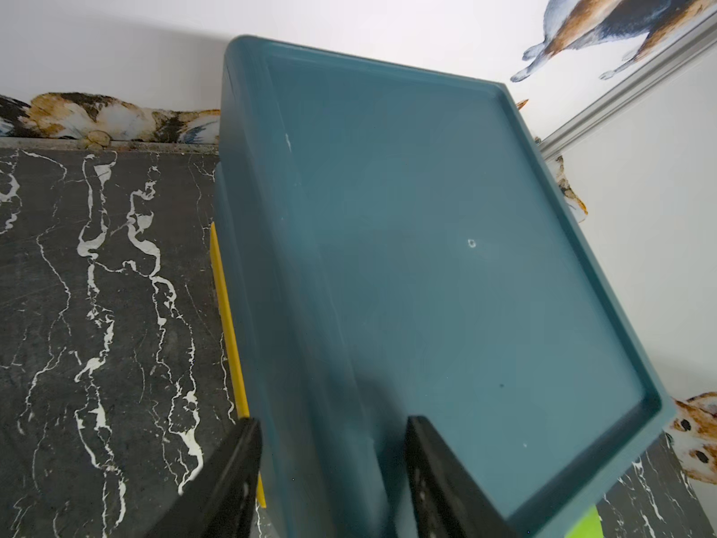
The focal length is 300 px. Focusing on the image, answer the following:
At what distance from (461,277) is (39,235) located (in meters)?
0.337

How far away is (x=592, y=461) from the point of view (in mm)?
135

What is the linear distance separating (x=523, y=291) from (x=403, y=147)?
0.286ft

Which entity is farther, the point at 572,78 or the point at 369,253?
the point at 572,78

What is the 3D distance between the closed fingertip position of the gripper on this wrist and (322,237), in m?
0.061

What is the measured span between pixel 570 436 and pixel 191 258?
0.308 meters

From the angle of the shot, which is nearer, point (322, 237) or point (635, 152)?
point (322, 237)

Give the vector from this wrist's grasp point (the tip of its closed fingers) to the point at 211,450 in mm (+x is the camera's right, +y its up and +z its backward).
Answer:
(-119, -96, -154)

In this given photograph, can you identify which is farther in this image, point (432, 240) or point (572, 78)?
point (572, 78)

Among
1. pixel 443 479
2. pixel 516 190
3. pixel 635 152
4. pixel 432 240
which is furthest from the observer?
pixel 635 152

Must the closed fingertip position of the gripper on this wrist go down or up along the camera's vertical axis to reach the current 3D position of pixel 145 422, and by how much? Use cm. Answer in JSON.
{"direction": "down", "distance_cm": 6.9}

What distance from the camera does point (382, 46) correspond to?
0.321 metres

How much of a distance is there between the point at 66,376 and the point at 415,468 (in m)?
0.279

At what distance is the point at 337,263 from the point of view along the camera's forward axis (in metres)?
0.109

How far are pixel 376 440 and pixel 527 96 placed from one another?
0.576 metres

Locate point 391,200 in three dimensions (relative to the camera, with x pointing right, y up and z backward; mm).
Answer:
(14, 28, -133)

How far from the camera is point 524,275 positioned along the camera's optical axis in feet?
0.515

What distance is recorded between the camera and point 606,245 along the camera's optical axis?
645 mm

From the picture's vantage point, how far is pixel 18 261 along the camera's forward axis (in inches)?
8.86

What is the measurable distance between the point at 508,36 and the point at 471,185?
1.086ft

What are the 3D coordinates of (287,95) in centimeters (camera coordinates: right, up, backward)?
(-3.0, 6.9, -12.4)

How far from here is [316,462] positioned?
8.8cm

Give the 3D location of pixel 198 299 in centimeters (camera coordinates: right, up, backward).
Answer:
(-15.6, -2.8, -28.0)

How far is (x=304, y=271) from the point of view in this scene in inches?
3.74

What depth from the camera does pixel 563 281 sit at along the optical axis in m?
0.169

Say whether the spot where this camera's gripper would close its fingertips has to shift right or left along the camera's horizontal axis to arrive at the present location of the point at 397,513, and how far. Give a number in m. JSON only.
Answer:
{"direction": "right", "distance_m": 0.019}

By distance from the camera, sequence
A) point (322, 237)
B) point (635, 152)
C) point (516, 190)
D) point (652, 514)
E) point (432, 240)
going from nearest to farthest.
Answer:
point (322, 237), point (432, 240), point (516, 190), point (652, 514), point (635, 152)
